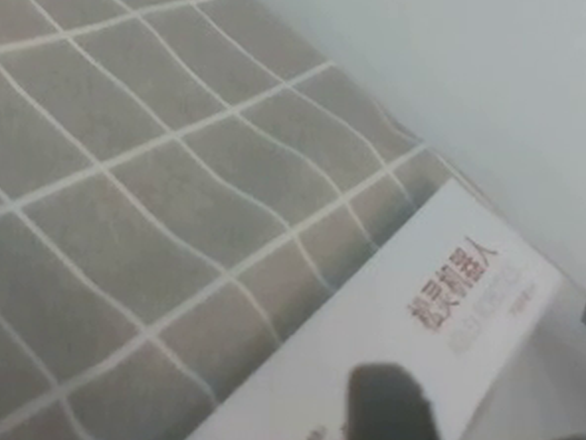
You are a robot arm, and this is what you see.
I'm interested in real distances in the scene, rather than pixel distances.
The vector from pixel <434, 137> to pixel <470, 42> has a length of 4.0 cm.
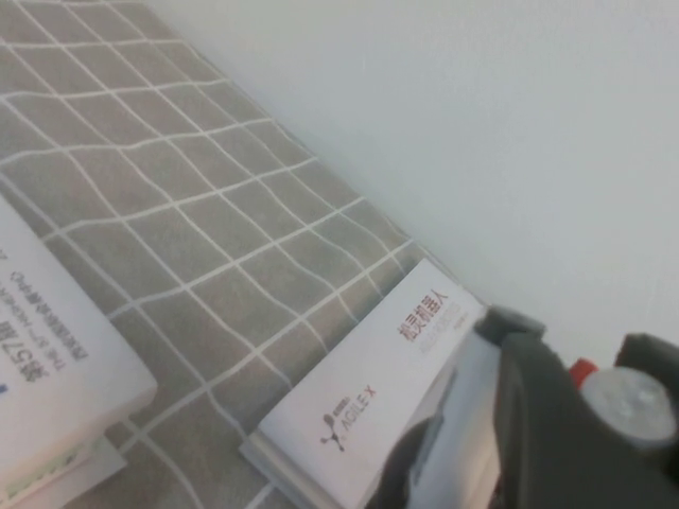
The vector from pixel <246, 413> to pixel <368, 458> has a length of 5.8 cm.
